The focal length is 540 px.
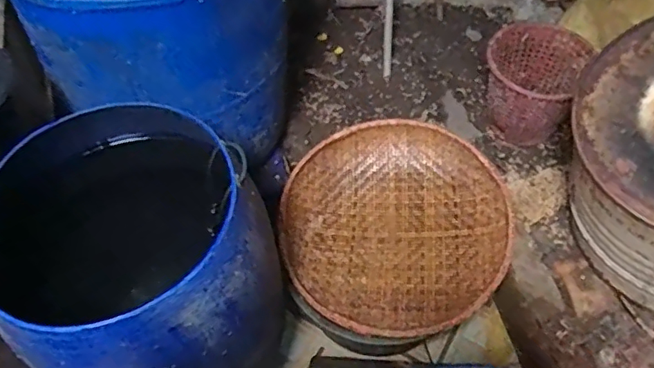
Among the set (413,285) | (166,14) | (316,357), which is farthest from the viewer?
(316,357)

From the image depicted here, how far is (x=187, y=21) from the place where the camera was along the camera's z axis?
1016 mm

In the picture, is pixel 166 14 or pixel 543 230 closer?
pixel 166 14

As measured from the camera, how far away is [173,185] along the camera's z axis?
1214 millimetres

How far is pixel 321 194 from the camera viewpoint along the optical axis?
4.605 ft

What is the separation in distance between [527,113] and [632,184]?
0.537 metres

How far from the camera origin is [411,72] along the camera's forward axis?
182.5 centimetres

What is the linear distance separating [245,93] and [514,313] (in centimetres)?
86.8

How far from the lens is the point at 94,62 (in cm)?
104.4

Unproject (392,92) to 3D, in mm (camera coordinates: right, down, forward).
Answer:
(214, -300, 1780)

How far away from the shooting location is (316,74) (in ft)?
5.966

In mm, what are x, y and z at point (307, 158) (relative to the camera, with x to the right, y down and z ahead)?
(-51, -65, 1394)

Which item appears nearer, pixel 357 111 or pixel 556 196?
pixel 556 196

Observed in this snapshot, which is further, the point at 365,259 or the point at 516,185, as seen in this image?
the point at 516,185

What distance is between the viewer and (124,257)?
132.1 cm

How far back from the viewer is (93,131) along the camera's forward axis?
1004mm

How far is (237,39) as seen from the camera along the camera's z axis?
1.117 meters

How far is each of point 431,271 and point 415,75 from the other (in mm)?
774

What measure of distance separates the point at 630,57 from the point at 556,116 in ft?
1.229

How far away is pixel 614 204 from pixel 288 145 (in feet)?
2.921

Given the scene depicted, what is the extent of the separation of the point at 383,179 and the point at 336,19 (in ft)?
2.620

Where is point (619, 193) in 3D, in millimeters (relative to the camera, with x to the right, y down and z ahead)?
(559, 18, 1040)

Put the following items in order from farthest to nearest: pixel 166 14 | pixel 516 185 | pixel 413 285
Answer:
1. pixel 516 185
2. pixel 413 285
3. pixel 166 14
